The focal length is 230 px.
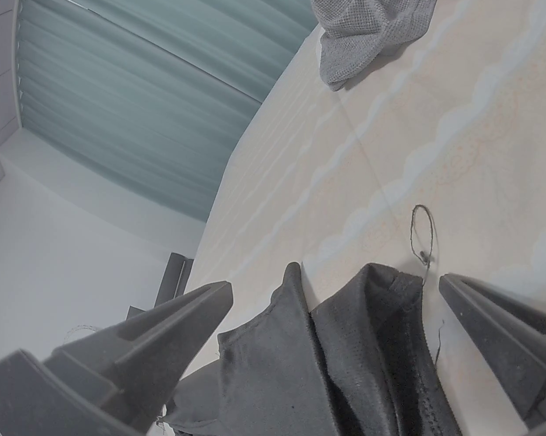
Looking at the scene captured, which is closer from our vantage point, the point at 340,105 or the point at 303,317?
the point at 303,317

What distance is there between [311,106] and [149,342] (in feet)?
1.089

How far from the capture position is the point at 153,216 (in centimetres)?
246.2

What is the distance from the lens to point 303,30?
105.1cm

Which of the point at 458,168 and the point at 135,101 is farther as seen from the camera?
the point at 135,101

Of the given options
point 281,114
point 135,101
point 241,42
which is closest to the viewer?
point 281,114

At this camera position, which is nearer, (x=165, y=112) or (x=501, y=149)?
(x=501, y=149)

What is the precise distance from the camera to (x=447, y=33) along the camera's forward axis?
94 millimetres

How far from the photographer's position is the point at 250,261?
0.303 m

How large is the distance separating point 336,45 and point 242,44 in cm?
135.2

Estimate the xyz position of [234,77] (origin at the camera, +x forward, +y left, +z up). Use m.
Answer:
(1.361, 0.302, 0.923)

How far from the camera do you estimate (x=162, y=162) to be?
2094 millimetres

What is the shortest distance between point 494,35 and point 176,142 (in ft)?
7.033

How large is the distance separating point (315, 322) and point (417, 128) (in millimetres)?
134

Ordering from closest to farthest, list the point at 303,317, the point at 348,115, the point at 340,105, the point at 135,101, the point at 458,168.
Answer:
the point at 458,168 → the point at 303,317 → the point at 348,115 → the point at 340,105 → the point at 135,101

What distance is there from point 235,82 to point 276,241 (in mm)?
1505

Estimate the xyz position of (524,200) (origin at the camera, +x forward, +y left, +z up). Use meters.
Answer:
(0.049, -0.088, 0.001)

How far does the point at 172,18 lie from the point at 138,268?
7.140 feet

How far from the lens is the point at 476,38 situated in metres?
0.071

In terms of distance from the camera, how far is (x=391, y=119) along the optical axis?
0.132 meters

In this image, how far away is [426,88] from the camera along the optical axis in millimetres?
106

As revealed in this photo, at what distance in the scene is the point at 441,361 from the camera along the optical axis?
65 millimetres

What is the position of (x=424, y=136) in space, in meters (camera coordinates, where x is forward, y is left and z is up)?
(0.102, -0.084, 0.044)
